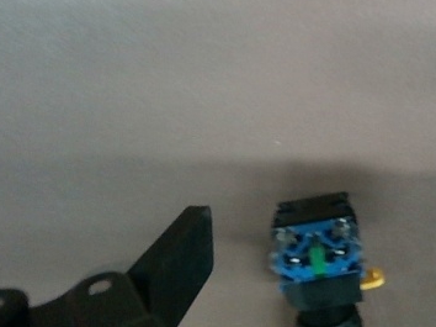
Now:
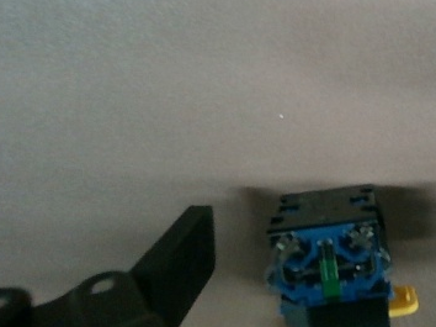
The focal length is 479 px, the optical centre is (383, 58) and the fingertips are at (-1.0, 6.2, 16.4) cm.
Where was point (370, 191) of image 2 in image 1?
[346, 196]
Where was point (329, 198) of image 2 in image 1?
[315, 203]
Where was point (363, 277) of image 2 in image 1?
[342, 259]
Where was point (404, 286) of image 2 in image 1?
[372, 266]
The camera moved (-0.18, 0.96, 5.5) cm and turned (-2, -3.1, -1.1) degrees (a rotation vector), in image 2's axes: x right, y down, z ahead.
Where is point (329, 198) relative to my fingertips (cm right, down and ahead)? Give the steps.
In image 1: (315, 203)
Lens distortion: small
With the camera's turn undone = (315, 203) rotated by (2, 3.1, 1.1) degrees = (339, 183)
Disparity in y = 183 − 198 = -15 px
Pixels from centre = 183 − 58 = 125 px
Depth = (focal length × move down − pixels from centre × move ahead) ÷ disparity = (479 × 0.96 − 125 × 5.5) ÷ (-15) = (459.84 − 687.5) ÷ (-15) = -227.66 ÷ (-15) = 15.2 cm
Right of the camera = (x − centre x) × depth ÷ focal length = (329 − 383) × 15.2 ÷ 479 = -1.7 cm
Down from the camera = (y − centre y) × depth ÷ focal length = (198 − 58) × 15.2 ÷ 479 = 4.4 cm
From the fingertips = (right, down, depth) − fingertips = (-1.7, 4.4, 15.2) − (-1.0, 6.2, 16.4) = (-0.7, -1.8, -1.2) cm
Would the fingertips close on that exact spot? no
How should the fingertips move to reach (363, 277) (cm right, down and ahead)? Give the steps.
In image 1: (342, 259)
Lens distortion: small
With the camera's turn undone = (342, 259) rotated by (2, 3.1, 1.1) degrees = (365, 238)
Disparity in y = 238 − 277 = -39 px
Pixels from centre = 238 − 58 = 180 px
Depth = (focal length × move down − pixels from centre × move ahead) ÷ disparity = (479 × 0.96 − 180 × 5.5) ÷ (-39) = (459.84 − 990) ÷ (-39) = -530.16 ÷ (-39) = 13.6 cm
Right of the camera = (x − centre x) × depth ÷ focal length = (363 − 383) × 13.6 ÷ 479 = -0.6 cm
Down from the camera = (y − centre y) × depth ÷ focal length = (277 − 58) × 13.6 ÷ 479 = 6.2 cm
From the fingertips = (right, down, depth) − fingertips = (-0.6, 6.2, 13.6) − (-1.0, 6.2, 16.4) = (0.4, 0.0, -2.8) cm
Would the fingertips close on that exact spot? maybe
